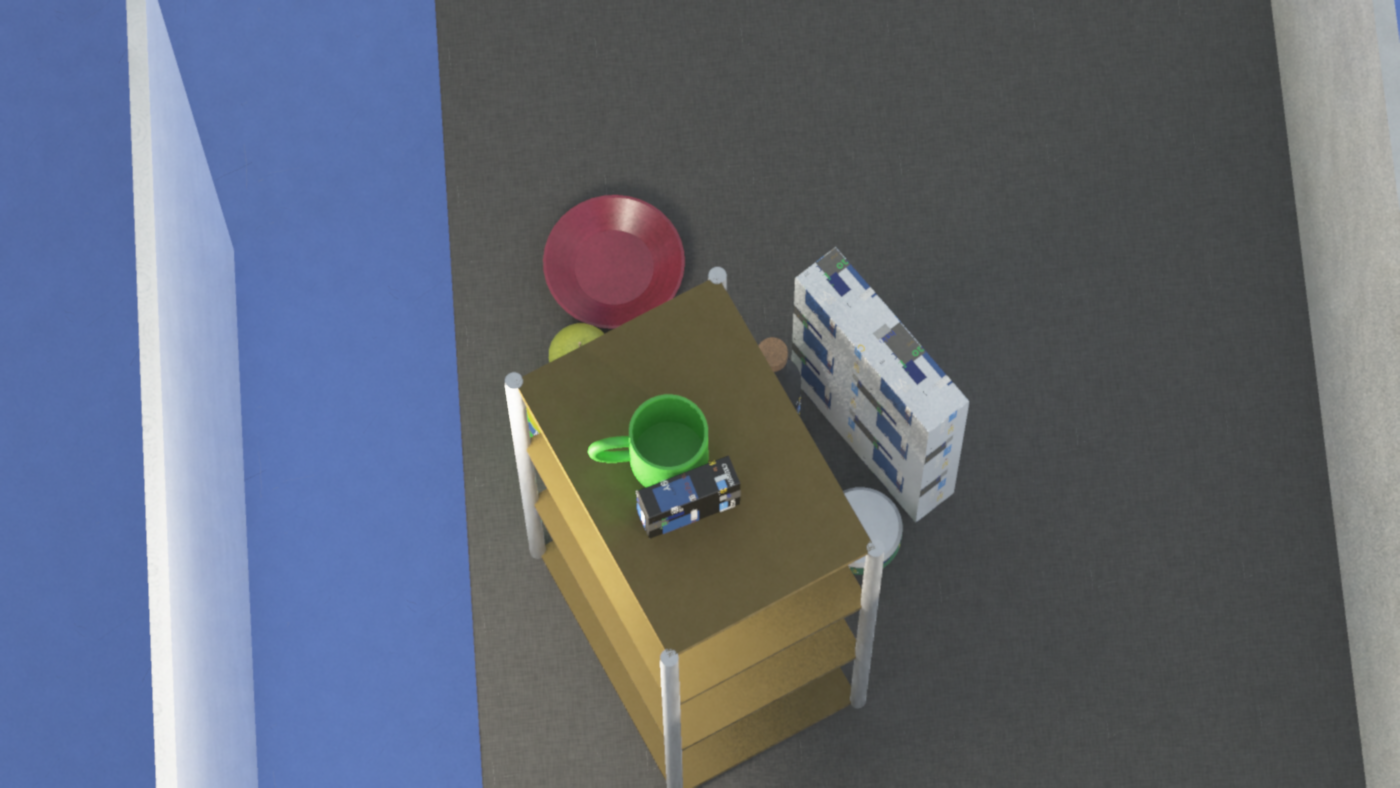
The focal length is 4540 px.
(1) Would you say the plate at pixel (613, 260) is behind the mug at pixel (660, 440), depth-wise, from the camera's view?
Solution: yes
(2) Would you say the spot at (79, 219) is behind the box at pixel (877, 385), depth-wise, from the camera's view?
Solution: yes
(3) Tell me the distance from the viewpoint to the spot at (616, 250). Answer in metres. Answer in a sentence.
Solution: The distance between the lens and the spot at (616, 250) is 4.74 meters.
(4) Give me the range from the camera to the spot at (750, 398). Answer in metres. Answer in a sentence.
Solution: Looking through the camera, the spot at (750, 398) is about 4.10 meters away.
